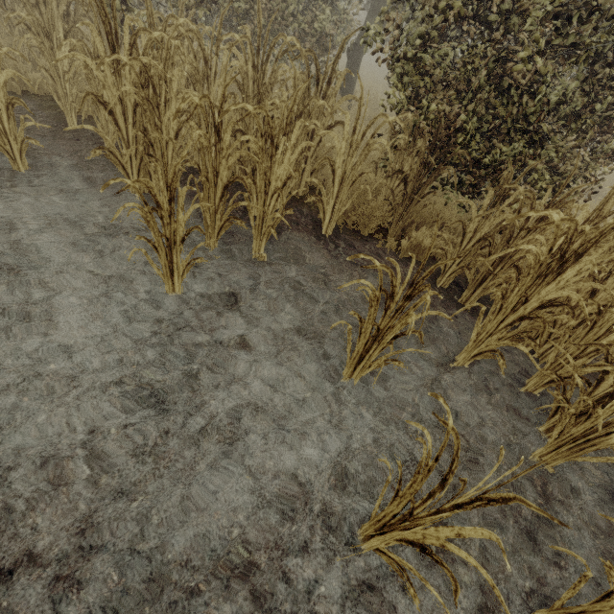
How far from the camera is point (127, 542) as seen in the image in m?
1.55

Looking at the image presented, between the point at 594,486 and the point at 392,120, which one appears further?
the point at 392,120

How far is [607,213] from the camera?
2.70 meters

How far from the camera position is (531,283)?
2.27 metres

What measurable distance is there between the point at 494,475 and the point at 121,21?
7893 millimetres

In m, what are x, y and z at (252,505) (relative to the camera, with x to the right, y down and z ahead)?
(-0.32, 1.16, 1.79)

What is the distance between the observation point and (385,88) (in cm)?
1510

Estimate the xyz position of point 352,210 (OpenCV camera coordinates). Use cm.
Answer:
(67, -142, 453)

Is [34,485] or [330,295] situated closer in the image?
[34,485]

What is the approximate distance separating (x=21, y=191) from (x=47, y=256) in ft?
3.90

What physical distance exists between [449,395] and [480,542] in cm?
106

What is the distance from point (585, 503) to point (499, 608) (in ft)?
3.92

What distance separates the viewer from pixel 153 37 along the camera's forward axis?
113 inches

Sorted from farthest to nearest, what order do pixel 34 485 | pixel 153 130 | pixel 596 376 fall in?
pixel 596 376
pixel 153 130
pixel 34 485

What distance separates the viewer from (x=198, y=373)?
2.29 metres

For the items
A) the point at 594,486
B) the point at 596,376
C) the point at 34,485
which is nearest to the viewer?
the point at 34,485

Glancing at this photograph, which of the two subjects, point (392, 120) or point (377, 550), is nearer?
point (377, 550)

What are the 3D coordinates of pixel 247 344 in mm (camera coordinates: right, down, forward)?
(-497, 319, 2586)

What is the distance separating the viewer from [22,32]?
5.30 metres

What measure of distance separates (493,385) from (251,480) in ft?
7.88

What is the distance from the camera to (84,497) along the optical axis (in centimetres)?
163

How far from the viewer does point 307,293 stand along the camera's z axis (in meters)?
3.23

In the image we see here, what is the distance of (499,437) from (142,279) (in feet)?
11.1
